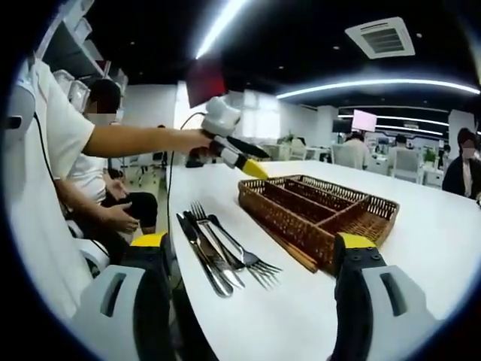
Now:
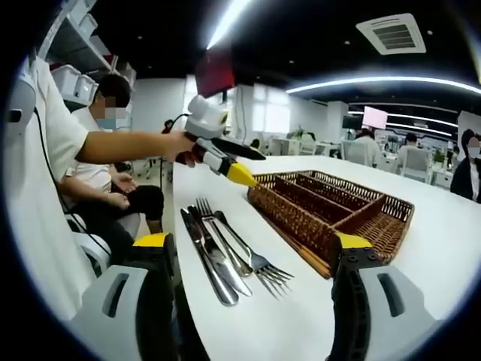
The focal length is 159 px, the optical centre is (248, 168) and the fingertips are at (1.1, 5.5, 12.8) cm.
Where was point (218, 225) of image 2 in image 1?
[212, 227]
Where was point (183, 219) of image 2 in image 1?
[180, 223]
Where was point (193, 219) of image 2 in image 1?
[189, 222]
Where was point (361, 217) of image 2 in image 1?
[345, 217]
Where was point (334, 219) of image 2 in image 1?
[318, 219]
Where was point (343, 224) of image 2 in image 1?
[326, 223]
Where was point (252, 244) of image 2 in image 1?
[243, 243]
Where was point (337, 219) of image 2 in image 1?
[321, 219]
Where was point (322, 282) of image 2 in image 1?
[309, 275]
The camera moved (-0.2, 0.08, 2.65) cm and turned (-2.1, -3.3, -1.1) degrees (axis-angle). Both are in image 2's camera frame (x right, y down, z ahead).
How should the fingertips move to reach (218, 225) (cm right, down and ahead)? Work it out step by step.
Match in image 1: (212, 227)
Lens distortion: small
Corrected for the turn = (212, 227) rotated by (2.1, 3.3, 1.1) degrees = (221, 219)
Shift in y = 219 - 225 = -6 px, too small to triangulate
Depth ≈ 27.3 cm
Right of the camera ≈ -5.5 cm
Down from the camera ≈ 10.3 cm
Offset = (right, down, depth) - fingertips = (-5.5, 10.3, 27.3) - (1.1, 5.5, 12.8) = (-6.6, 4.8, 14.5) cm
Would the fingertips close on that exact spot? no
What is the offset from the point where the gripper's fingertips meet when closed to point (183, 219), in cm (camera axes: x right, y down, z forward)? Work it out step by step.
Match in image 1: (180, 223)
Lens distortion: too large to triangulate
Depth ≈ 27.3 cm
Right of the camera ≈ -12.3 cm
Down from the camera ≈ 9.7 cm
Offset = (right, down, depth) - fingertips = (-12.3, 9.7, 27.3) - (1.1, 5.5, 12.8) = (-13.4, 4.2, 14.5) cm
Would the fingertips close on that exact spot? no
